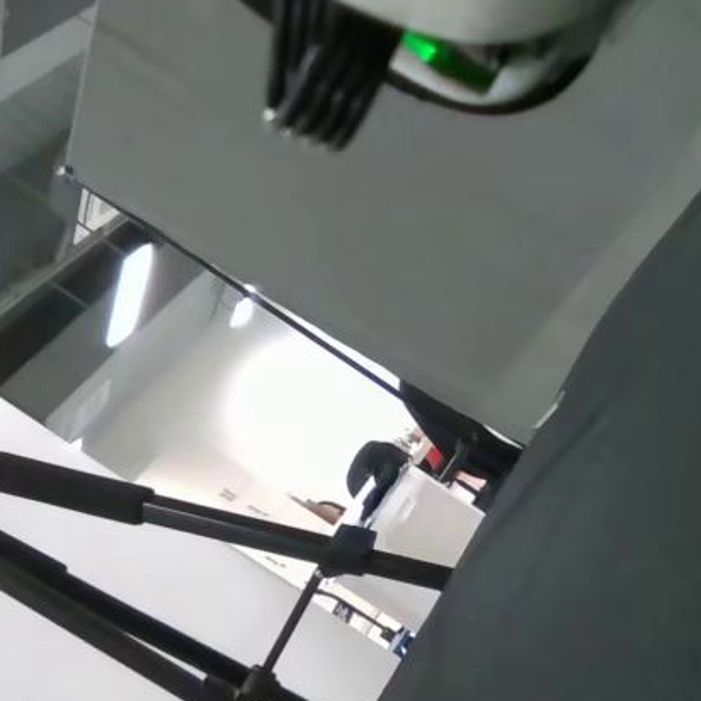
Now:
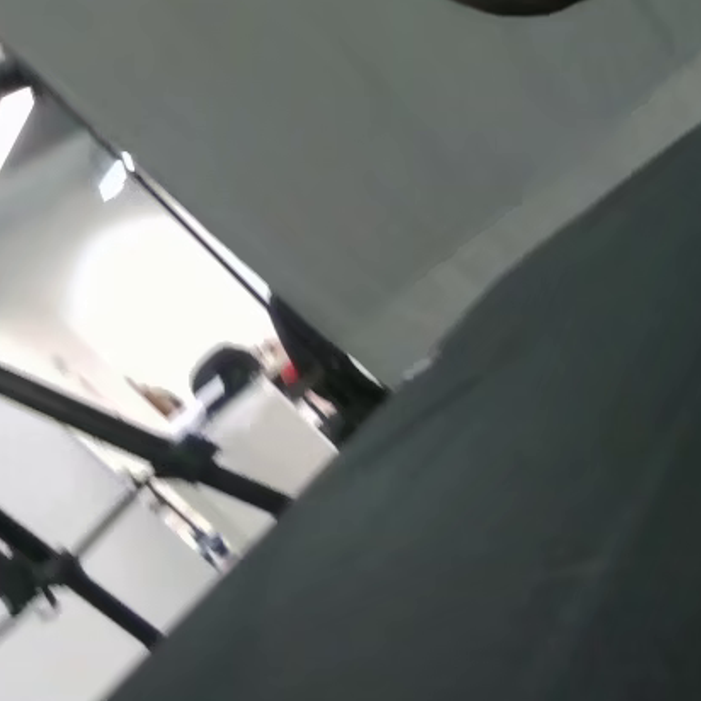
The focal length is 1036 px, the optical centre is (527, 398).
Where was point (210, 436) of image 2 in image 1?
[367, 525]
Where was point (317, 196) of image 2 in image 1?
[422, 278]
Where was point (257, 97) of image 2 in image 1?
[349, 200]
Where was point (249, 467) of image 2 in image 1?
[410, 549]
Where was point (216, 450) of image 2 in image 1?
[375, 536]
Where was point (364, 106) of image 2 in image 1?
[448, 182]
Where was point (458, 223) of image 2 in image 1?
[561, 271]
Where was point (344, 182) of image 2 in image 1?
[445, 259]
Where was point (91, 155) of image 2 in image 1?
[216, 292]
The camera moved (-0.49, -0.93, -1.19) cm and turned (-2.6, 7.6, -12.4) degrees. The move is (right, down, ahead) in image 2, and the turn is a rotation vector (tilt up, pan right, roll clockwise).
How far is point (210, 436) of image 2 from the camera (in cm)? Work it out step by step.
In image 1: (367, 525)
Lens distortion: small
Without the rotation = (367, 525) rotated by (2.6, -7.6, 12.4) degrees = (205, 428)
Shift in y = 428 - 436 = -8 px, too small to triangulate
Depth by eye ≈ 271.2 cm
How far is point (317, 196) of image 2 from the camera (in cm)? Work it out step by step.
In image 1: (422, 278)
Lens distortion: small
Without the rotation = (422, 278) rotated by (2.6, -7.6, 12.4) degrees = (315, 192)
Shift in y = 192 - 196 = -4 px, too small to triangulate
Depth by eye ≈ 225.9 cm
